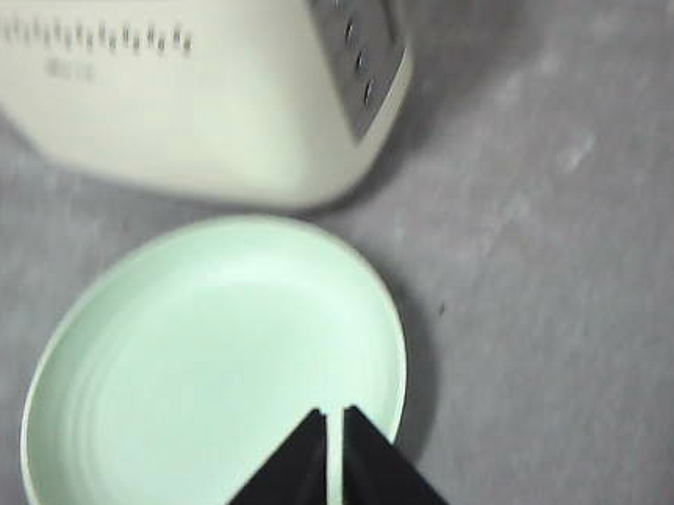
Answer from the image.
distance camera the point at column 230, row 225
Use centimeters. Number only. 40.2
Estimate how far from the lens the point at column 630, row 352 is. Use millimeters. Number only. 335
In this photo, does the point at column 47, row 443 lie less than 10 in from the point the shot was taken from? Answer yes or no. No.
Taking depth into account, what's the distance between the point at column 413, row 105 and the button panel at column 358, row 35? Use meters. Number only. 0.109
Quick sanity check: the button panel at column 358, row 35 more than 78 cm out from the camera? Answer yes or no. No.
